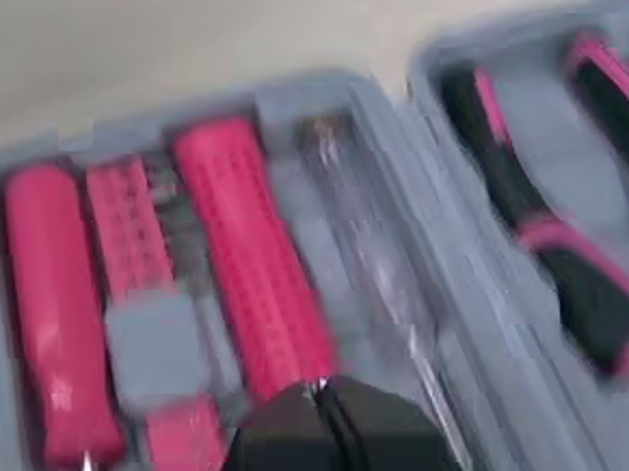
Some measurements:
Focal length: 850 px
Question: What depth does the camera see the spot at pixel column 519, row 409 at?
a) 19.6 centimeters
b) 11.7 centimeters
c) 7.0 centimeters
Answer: a

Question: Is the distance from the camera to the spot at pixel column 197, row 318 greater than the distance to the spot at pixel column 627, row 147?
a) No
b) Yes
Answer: a

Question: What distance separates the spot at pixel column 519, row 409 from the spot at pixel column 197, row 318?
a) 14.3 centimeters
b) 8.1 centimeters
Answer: b

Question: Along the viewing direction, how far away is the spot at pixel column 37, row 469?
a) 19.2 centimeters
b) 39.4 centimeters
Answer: a

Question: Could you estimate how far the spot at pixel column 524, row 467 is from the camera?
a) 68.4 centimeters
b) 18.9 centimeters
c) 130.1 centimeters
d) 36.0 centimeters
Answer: b

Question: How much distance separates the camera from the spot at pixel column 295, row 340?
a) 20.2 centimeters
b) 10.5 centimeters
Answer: a

